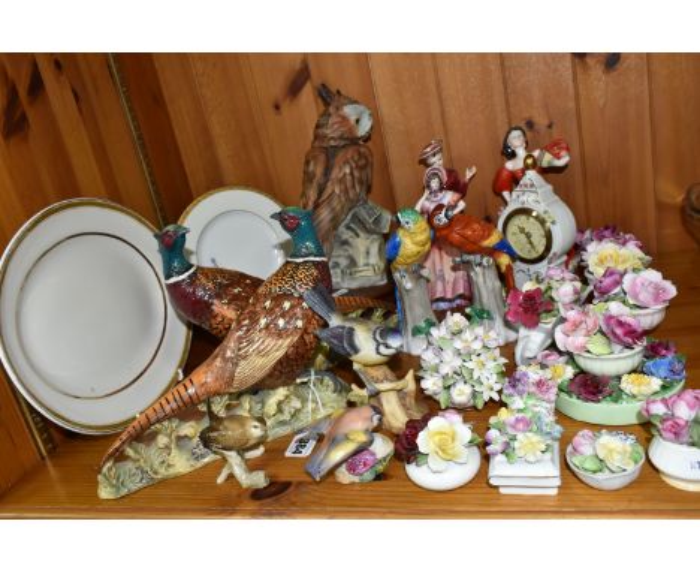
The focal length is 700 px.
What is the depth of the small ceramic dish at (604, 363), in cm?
92.8
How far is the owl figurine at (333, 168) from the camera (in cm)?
122.9
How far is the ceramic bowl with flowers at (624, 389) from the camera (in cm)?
91.3
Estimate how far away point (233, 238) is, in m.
1.280
